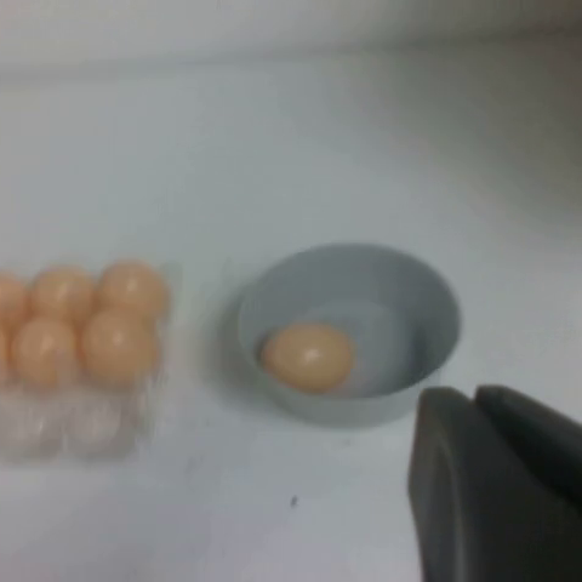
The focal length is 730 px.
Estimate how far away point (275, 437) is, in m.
0.413
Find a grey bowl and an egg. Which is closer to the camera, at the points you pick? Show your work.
Grey bowl: at (395, 308), depth ~ 44.5 cm
Egg: at (309, 357), depth ~ 40.1 cm
Depths: 40.1 < 44.5
Closer to the camera: egg
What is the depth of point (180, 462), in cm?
41.6
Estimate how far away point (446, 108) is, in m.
0.588
